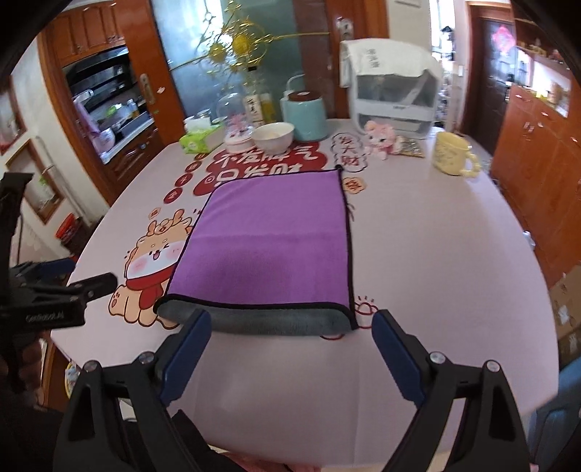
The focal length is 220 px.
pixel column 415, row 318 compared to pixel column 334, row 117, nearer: Pixel column 415, row 318
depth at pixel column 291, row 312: 10.6 in
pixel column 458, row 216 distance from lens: 13.3 in
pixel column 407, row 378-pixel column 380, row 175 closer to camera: Pixel column 407, row 378
